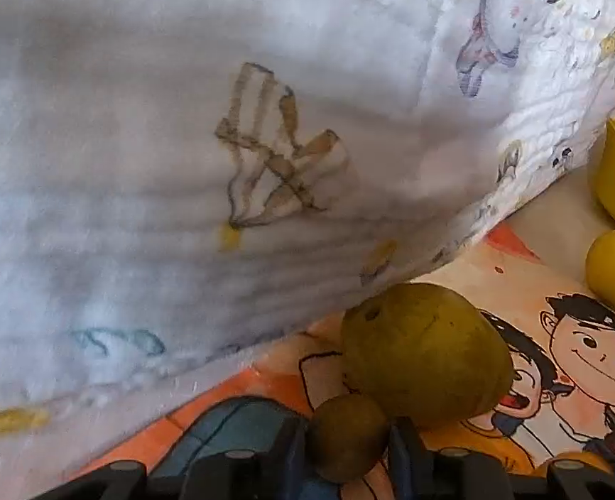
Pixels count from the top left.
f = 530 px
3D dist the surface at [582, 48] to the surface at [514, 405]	16.7 cm
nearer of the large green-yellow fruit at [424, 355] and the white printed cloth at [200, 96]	The white printed cloth
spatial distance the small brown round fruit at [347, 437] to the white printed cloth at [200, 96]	9.8 cm
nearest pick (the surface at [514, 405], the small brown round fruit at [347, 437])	The small brown round fruit at [347, 437]
